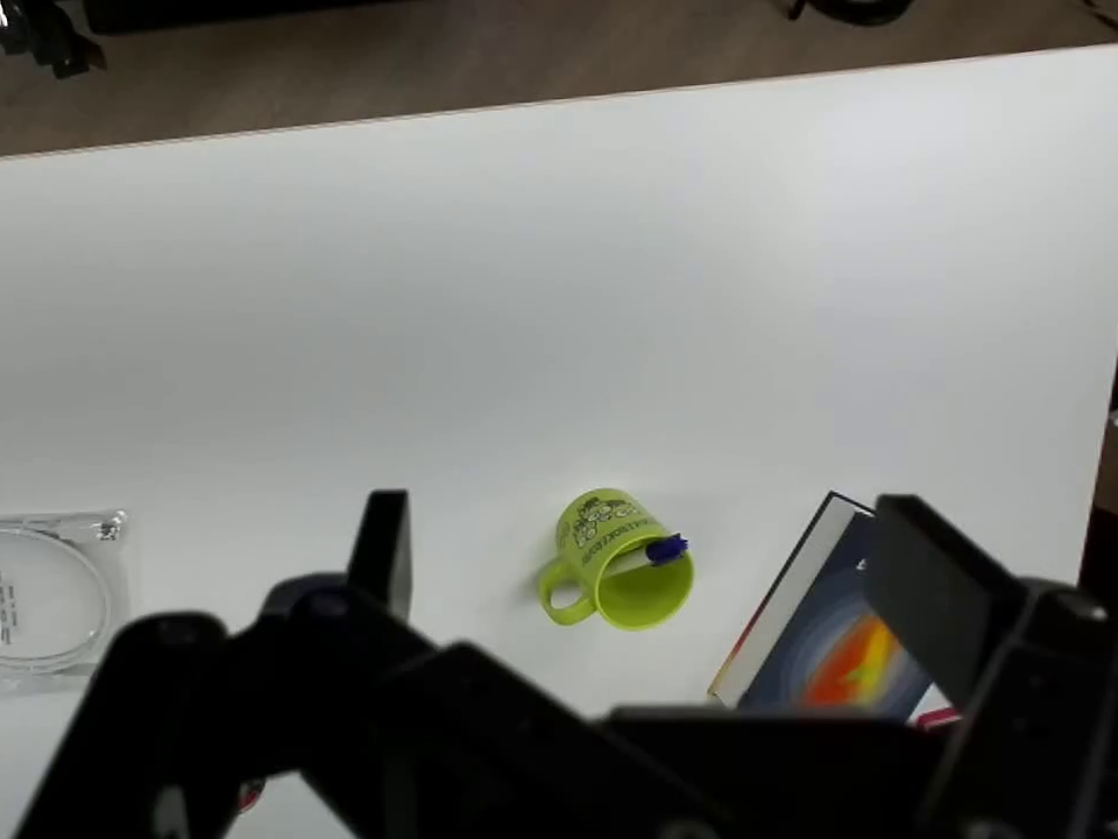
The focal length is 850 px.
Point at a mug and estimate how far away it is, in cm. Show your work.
Position in the image: (606, 526)
Endpoints: (555, 545), (689, 590)
Apparent size = √((689 - 555)² + (590 - 545)²) = 141 px
True size ≈ 11.7 cm
Distance from the camera = focal length · true size / apparent size = 850 · 11.7 / 141 = 70.5 cm
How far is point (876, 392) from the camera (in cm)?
79.6
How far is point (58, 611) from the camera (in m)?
0.658
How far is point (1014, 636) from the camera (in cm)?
10.4
